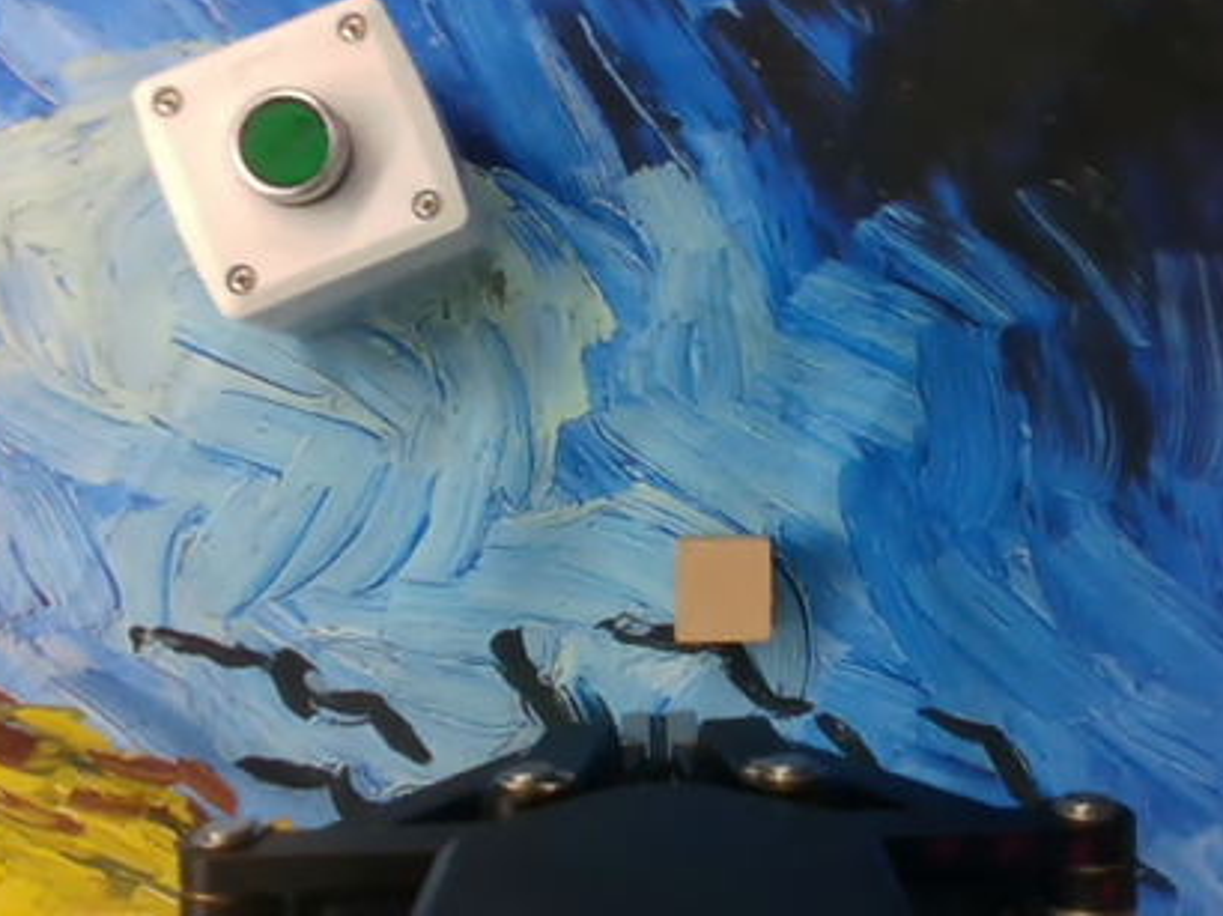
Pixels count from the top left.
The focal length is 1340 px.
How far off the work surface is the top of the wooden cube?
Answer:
About 1.1 inches
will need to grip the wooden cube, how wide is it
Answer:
About 1.1 inches
